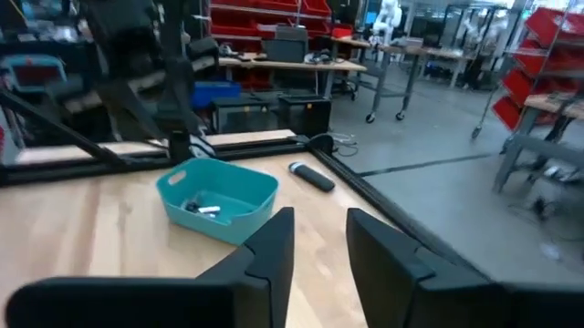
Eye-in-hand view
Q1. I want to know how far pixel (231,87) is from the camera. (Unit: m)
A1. 2.73 m

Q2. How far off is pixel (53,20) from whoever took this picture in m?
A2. 2.03 m

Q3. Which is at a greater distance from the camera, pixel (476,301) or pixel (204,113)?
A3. Pixel (204,113)

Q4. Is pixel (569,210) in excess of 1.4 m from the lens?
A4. Yes

